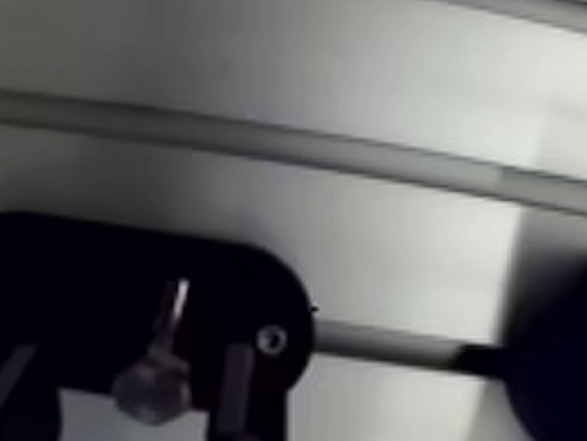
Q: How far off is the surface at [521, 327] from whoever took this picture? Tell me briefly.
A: Roughly 23.9cm.
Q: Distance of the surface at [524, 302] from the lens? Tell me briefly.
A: Approximately 23.9cm.
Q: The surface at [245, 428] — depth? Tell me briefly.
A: Roughly 14.5cm from the viewpoint.
